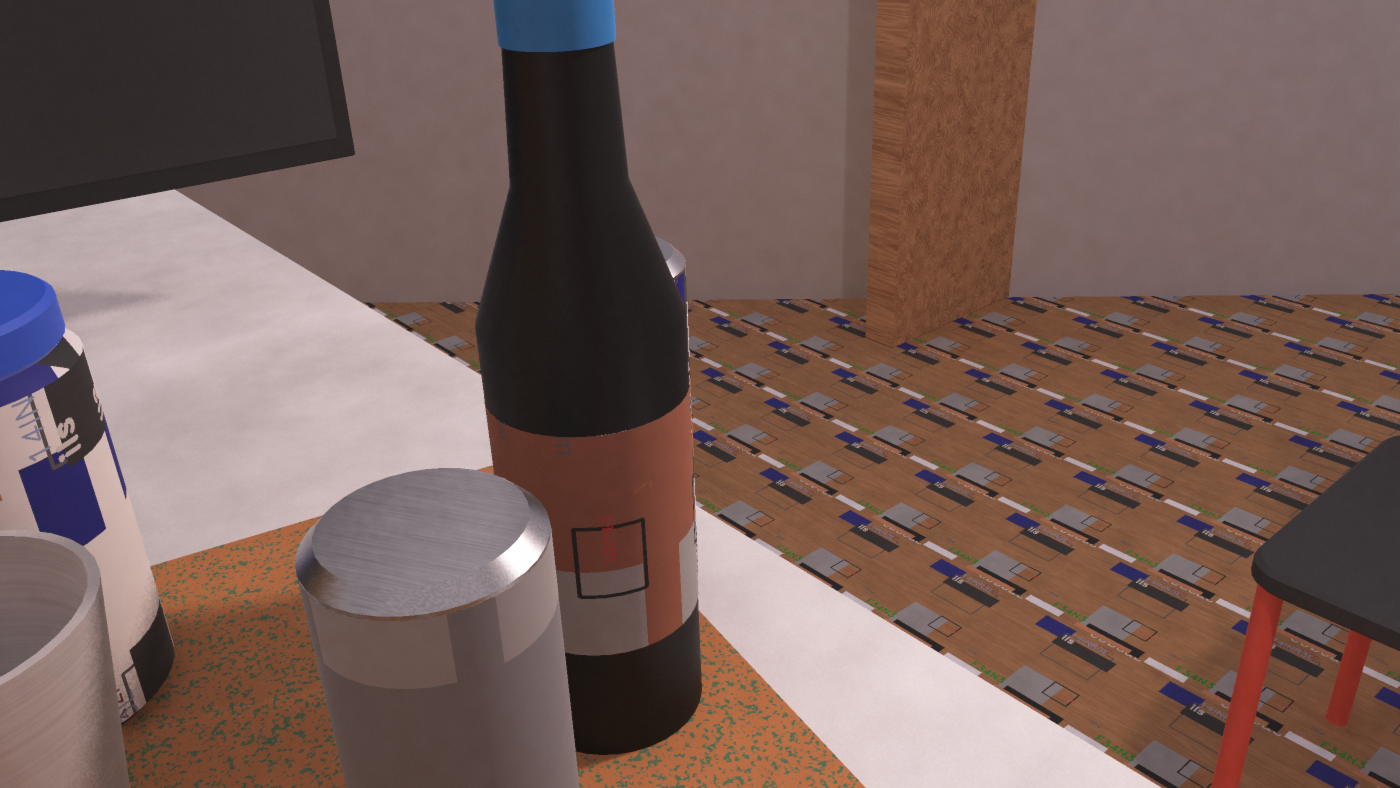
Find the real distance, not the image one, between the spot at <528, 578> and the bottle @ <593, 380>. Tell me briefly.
3.2 inches

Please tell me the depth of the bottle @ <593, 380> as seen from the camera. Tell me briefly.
Estimated at 12.1 inches.

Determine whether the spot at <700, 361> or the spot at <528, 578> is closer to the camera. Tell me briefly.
The spot at <528, 578> is closer.

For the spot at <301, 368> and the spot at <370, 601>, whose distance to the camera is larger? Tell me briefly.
That's the spot at <301, 368>.

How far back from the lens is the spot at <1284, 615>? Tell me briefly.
73.7 inches.

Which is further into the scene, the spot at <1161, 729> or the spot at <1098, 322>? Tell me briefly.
Looks like the spot at <1098, 322>.

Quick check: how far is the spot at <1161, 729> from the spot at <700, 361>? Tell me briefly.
approx 56.1 inches

